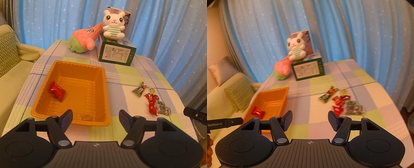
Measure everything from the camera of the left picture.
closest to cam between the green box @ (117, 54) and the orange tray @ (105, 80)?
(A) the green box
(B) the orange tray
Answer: B
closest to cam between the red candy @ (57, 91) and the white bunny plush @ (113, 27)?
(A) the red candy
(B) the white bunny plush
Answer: A
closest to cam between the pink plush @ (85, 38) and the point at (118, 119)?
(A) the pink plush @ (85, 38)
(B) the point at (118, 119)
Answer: B
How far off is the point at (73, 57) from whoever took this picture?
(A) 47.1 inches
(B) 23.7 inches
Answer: B
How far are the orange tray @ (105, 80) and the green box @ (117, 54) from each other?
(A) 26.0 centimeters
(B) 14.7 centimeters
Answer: A
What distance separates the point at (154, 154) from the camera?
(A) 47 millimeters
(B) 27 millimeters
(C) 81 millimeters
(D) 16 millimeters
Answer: A
